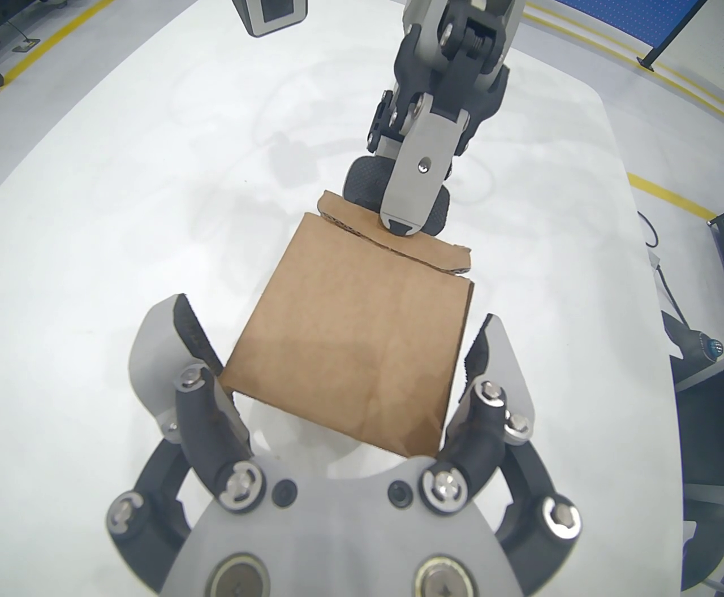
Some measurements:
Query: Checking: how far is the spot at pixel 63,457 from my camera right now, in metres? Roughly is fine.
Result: It's about 0.13 metres away.
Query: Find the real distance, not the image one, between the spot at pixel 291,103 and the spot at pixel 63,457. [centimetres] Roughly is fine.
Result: That's roughly 32 centimetres.
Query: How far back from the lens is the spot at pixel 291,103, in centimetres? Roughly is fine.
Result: It's 26 centimetres away.
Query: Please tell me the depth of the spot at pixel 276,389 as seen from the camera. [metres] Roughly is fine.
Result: 0.09 metres.
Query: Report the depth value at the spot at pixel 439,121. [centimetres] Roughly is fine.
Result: Somewhere near 10 centimetres.
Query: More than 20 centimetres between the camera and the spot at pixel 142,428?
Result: No
